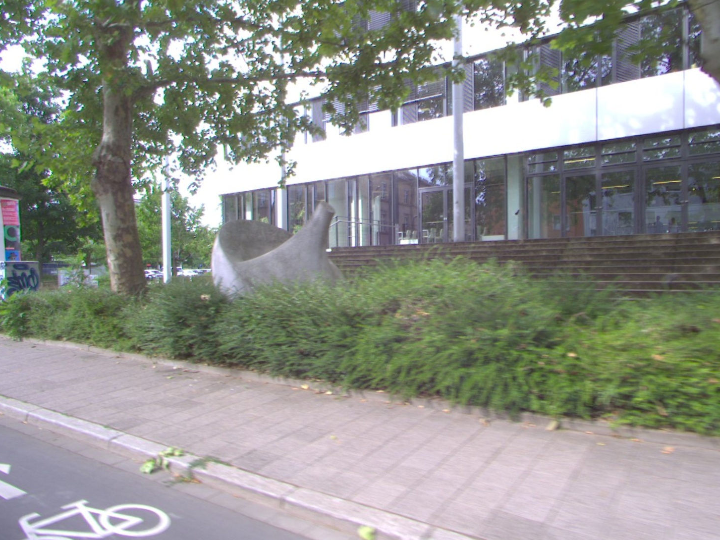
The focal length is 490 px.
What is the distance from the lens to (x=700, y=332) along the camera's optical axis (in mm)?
4304

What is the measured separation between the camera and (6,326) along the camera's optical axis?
11220 millimetres

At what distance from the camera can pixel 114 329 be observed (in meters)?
8.59

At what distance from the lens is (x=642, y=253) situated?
10.4 metres

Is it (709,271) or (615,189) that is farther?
(615,189)

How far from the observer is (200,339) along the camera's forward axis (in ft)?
23.0

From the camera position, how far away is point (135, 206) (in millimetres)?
9597

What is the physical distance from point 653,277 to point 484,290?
613 centimetres

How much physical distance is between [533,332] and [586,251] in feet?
26.6

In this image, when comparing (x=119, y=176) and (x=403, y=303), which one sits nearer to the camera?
(x=403, y=303)

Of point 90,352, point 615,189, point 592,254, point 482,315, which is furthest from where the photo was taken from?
point 615,189

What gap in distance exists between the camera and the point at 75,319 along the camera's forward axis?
9.12m

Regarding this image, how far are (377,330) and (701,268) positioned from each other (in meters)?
7.68

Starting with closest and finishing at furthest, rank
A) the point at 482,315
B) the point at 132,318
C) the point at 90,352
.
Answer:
1. the point at 482,315
2. the point at 132,318
3. the point at 90,352

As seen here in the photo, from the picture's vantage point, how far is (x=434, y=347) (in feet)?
15.6

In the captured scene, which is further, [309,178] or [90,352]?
[309,178]

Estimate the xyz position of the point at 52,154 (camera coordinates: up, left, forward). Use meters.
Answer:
(1.95, 5.37, 9.10)

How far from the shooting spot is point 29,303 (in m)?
10.8

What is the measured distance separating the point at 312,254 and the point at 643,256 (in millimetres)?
7477

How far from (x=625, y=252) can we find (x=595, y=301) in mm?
6673

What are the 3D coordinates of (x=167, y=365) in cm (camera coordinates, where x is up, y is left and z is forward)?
(-135, 280, 741)

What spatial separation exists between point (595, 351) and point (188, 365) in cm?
552

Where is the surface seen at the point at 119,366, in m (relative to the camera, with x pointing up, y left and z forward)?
(-1.38, 3.55, 7.56)
